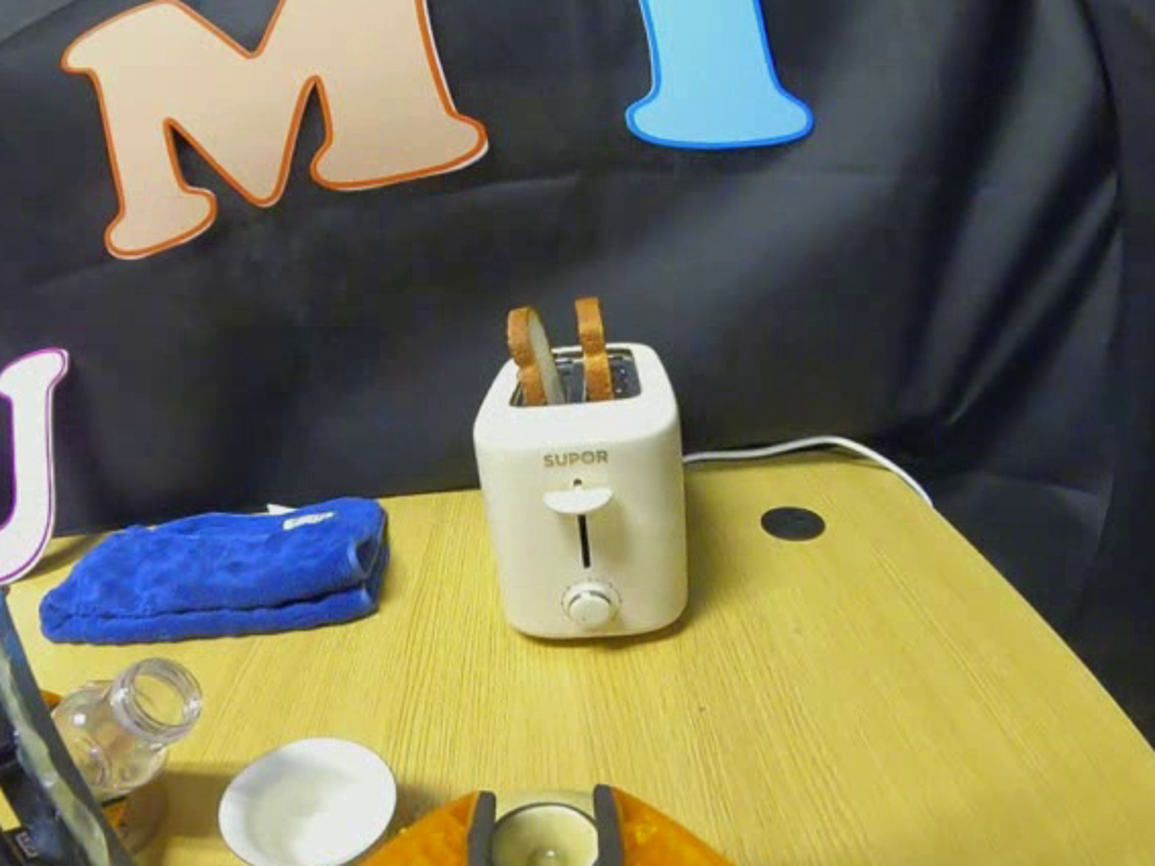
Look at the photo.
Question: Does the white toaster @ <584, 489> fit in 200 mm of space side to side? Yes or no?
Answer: Yes.

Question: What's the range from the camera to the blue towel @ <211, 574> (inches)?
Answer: About 20.3 in.

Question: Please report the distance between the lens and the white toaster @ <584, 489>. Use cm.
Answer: About 36.3 cm.

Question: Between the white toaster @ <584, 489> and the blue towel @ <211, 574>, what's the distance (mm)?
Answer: About 356 mm.

